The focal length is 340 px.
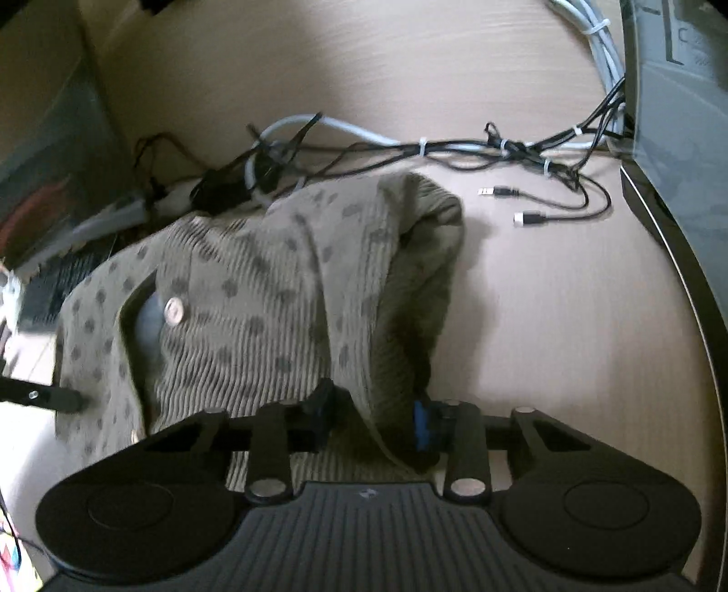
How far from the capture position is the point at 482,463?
65 mm

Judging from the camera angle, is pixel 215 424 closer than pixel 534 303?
Yes

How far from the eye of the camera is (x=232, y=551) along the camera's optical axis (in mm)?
38

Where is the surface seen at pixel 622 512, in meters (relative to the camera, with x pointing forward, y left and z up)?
(0.039, -0.044, -0.034)

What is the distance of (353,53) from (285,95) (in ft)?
0.310

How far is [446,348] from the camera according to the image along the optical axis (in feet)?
0.592

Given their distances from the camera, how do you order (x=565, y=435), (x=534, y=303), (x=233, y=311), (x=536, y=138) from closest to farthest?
1. (x=565, y=435)
2. (x=233, y=311)
3. (x=534, y=303)
4. (x=536, y=138)

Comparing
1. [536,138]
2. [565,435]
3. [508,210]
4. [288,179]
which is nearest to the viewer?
[565,435]

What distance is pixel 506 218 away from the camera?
0.236m

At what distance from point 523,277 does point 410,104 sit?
0.750 feet

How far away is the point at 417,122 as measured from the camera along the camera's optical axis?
1.040ft

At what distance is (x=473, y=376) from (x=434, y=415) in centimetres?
7.6

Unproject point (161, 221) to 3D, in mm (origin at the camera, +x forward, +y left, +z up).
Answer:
(394, 285, 125)

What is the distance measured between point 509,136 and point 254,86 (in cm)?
29.1

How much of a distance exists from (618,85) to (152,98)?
0.550 m

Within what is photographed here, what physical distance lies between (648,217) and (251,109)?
16.64 inches

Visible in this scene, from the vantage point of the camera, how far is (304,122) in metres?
0.326

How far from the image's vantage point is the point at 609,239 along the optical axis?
0.194 meters

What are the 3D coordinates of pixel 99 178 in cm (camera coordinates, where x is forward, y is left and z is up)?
(20.5, 22.9, 11.4)

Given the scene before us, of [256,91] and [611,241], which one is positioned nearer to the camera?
[611,241]

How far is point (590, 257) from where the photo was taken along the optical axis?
190 mm

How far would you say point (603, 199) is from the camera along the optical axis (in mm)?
220

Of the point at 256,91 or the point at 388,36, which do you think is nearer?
the point at 388,36
